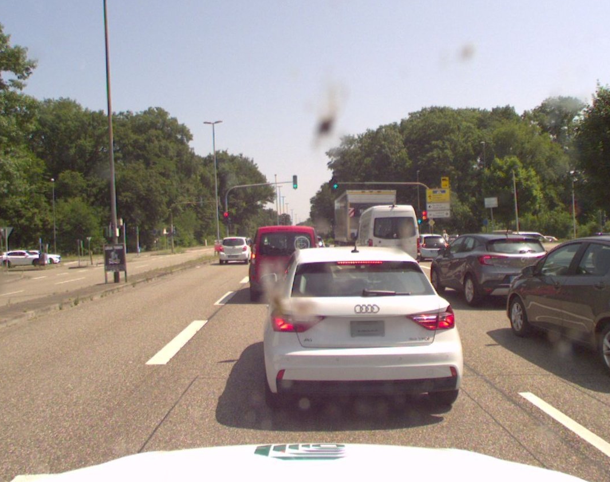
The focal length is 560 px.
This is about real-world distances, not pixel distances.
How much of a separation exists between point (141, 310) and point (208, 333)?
3.39 m

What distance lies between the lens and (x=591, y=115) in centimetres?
2493

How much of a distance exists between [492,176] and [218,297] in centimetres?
3998

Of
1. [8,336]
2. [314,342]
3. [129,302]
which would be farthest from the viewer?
[129,302]

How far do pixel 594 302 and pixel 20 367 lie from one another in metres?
6.66

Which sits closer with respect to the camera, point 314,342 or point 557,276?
point 314,342

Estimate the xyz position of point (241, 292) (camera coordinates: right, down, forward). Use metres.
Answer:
(-1.78, 1.40, 15.28)

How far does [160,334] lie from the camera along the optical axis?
876 cm

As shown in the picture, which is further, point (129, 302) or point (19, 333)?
point (129, 302)

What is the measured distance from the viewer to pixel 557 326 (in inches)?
289

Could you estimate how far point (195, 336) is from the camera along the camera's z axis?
28.3ft

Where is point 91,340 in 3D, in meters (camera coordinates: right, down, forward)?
(-3.23, 1.48, 8.29)

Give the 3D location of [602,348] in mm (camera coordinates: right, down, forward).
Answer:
(3189, 1137, 6082)

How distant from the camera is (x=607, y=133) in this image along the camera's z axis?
23.7m

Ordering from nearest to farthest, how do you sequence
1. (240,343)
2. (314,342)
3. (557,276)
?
(314,342) < (557,276) < (240,343)

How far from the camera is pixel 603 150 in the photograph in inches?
944

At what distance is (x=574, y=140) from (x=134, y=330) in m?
23.2

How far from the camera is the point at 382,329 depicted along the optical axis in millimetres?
4603

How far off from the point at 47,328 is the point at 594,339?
8.34 metres

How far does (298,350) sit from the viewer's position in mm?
4531

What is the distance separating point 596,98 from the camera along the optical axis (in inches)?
976

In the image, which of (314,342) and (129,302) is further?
(129,302)

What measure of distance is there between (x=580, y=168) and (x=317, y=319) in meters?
24.2
